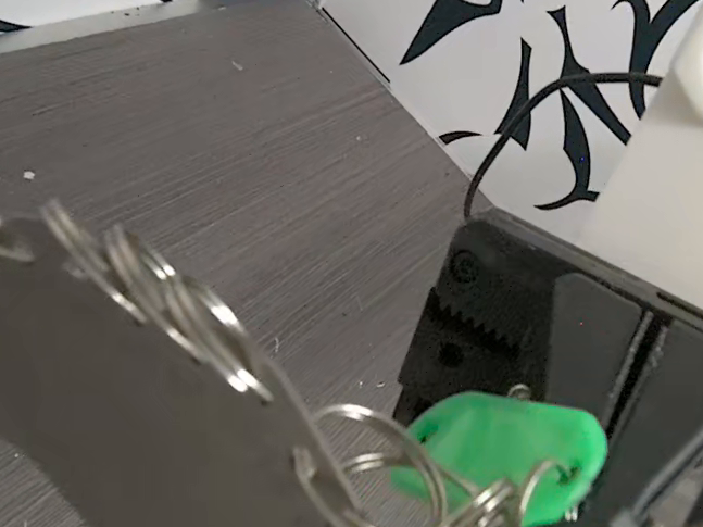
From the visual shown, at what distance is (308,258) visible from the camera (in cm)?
65.2

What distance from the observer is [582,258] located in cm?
15.7

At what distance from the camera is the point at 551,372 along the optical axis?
0.411 ft

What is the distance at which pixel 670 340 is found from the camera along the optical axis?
13.1 cm

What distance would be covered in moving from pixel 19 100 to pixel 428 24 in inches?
17.34

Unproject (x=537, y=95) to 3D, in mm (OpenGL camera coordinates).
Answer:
(214, 176, -799)

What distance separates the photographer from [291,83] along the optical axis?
780 mm

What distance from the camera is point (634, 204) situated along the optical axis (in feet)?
0.518

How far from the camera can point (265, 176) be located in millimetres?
688

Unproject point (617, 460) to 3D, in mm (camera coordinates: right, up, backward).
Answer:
(43, -30, -110)

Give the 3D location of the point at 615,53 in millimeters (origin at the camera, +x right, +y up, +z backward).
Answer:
(275, 202, -720)

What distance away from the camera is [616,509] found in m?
0.103

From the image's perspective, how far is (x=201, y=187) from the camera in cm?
64.8

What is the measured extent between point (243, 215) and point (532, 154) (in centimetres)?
35.6
